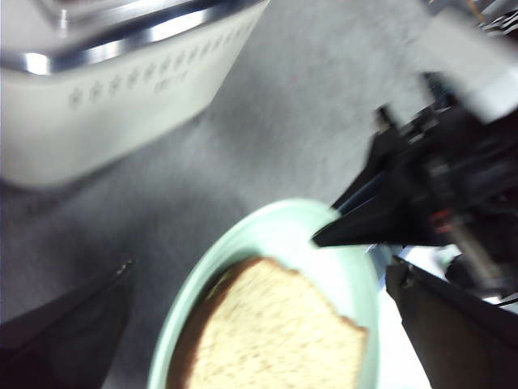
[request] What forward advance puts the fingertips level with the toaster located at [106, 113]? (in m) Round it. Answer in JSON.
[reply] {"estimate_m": 0.16}
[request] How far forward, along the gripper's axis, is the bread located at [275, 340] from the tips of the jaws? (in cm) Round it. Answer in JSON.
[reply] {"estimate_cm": 4}
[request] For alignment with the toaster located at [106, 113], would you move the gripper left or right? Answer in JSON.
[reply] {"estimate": "left"}
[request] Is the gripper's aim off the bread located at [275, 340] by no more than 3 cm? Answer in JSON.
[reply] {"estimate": false}
